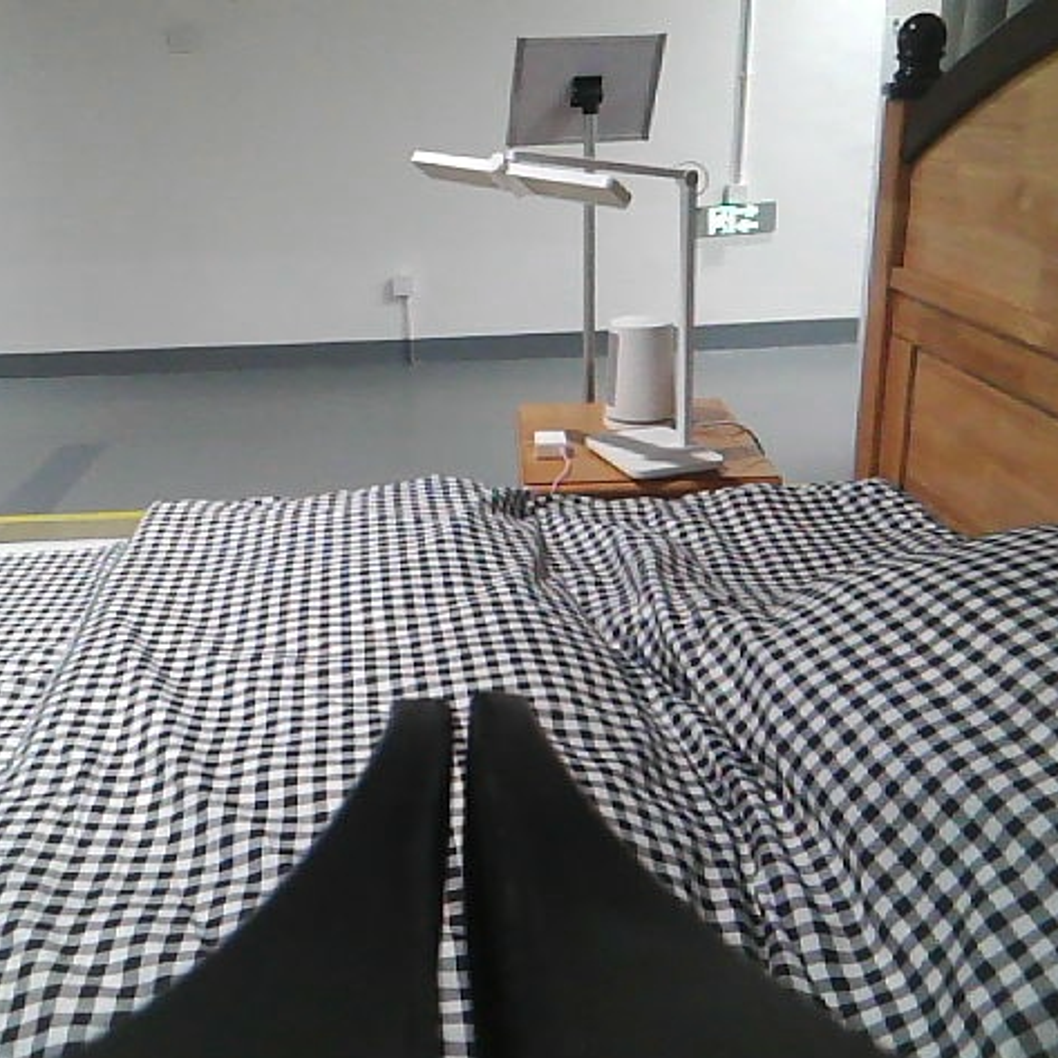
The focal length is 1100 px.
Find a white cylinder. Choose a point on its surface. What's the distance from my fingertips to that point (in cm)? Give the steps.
Where the fingertips would meet: pixel (460, 782), depth ~ 12.0 cm
White cylinder: pixel (643, 370), depth ~ 191.7 cm
Ahead = object depth - fingertip depth = 191.7 - 12.0 = 179.7 cm
Right of the fingertips ~ 31.8 cm
Down from the fingertips ~ -26.7 cm
Total distance = sqrt(ahead**2 + right**2 + down**2) = sqrt(179.7**2 + 31.8**2 + (-26.7)**2) = 184.4 cm
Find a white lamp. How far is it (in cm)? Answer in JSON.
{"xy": [602, 180], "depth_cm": 142.6}
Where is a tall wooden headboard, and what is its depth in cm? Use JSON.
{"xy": [1027, 336], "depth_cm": 113.7}
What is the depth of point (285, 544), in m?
1.282
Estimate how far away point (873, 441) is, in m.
1.548
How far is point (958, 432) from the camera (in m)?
1.308
